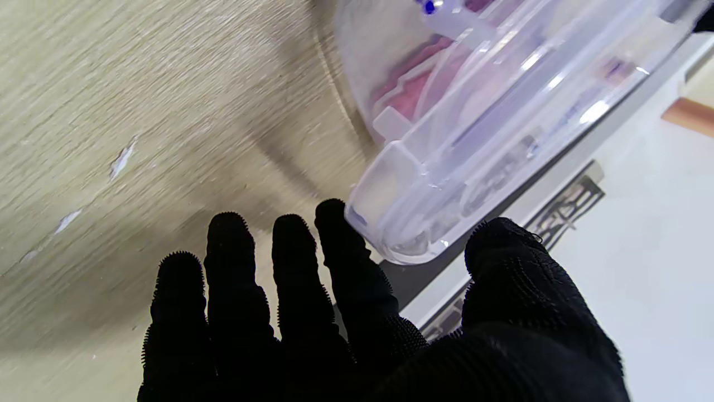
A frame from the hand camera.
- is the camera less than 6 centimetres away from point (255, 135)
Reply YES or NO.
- NO.
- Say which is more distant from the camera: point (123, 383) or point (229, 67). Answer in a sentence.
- Of the pair point (123, 383) and point (229, 67), the one farther out is point (123, 383).
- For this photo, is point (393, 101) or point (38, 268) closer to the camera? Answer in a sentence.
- Comparing point (393, 101) and point (38, 268), the smaller distance from the camera belongs to point (38, 268).
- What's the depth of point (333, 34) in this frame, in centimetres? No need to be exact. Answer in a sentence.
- The estimated depth of point (333, 34) from the camera is 13 centimetres.
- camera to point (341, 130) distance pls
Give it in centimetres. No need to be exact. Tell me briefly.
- The camera's distance to point (341, 130) comes out to 17 centimetres.
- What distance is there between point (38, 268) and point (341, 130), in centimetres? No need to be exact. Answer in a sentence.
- Point (341, 130) lies at a distance from point (38, 268) of about 14 centimetres.
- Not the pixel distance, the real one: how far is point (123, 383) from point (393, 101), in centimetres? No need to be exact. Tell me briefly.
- The 3D distance between point (123, 383) and point (393, 101) comes to 26 centimetres.
